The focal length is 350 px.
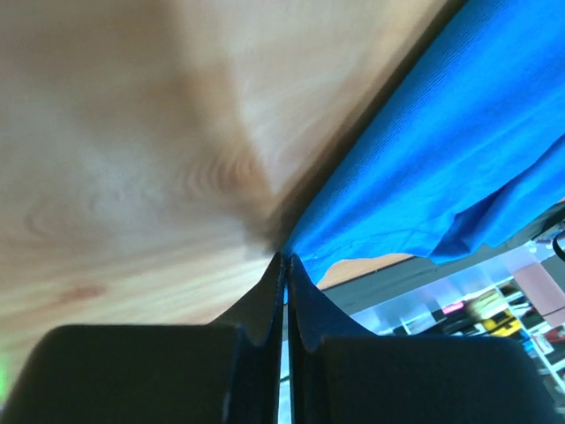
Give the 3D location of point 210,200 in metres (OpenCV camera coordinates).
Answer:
(-0.025, -0.004, 0.111)

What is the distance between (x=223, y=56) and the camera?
0.231 feet

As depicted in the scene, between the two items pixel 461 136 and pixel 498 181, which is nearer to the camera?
pixel 461 136

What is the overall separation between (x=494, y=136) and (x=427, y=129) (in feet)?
0.120

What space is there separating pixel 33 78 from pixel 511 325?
15.210ft

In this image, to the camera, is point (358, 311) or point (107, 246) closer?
point (107, 246)

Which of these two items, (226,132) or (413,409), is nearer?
(413,409)

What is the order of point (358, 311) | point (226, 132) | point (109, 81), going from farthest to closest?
point (358, 311) > point (226, 132) > point (109, 81)

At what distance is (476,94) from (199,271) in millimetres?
125

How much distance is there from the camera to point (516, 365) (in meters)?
0.031

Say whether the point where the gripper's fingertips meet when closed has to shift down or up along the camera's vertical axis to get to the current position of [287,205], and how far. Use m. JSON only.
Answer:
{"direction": "up", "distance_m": 0.024}

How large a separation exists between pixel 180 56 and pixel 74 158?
0.113 ft

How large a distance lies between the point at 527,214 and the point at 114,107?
0.244m

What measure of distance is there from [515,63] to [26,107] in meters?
0.120

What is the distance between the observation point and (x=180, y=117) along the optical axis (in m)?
0.079

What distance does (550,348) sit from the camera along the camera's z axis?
12.275ft

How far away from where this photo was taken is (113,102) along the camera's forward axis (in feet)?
0.228

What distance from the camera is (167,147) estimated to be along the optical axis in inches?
3.36

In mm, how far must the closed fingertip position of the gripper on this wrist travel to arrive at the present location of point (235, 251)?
22

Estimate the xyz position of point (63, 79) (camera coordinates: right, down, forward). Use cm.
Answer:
(-4.1, -2.5, 6.2)

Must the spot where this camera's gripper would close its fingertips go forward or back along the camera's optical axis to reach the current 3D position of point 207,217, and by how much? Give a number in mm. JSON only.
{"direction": "back", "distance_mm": 30}

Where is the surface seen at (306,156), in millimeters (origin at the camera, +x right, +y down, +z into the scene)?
(6, -19, 111)

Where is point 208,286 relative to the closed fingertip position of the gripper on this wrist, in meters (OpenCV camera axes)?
(-0.039, 0.016, 0.023)

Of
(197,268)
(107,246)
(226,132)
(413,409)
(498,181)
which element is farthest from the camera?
(498,181)

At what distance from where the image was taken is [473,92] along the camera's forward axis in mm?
101

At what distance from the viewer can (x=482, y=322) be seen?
3819 mm

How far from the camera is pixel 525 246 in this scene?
0.465m
